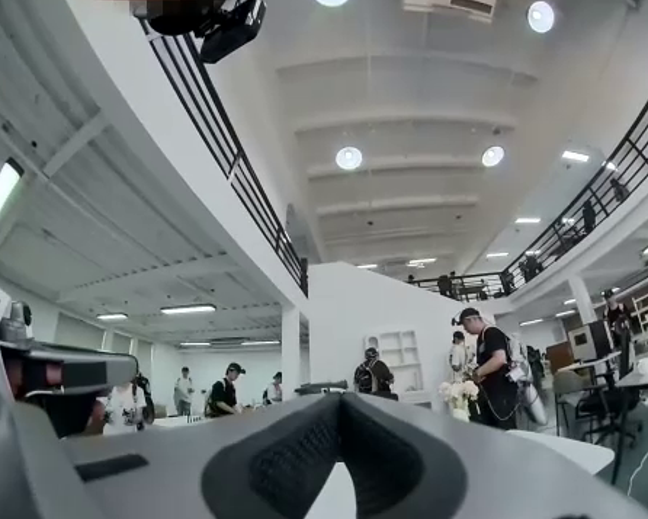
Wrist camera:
- the surface at (252, 191) depth estimate (m): 3.06
- the surface at (228, 300) depth from viewpoint (m): 4.22
- viewer distance to the surface at (281, 149) (m): 4.21
- the surface at (420, 345) depth (from camera) (m): 3.91
- the surface at (420, 345) / the surface at (281, 149) distance (m): 4.78
- the surface at (439, 365) depth (from camera) (m): 3.65
- farther one between the surface at (525, 218) and the surface at (262, 276): surface at (525, 218)
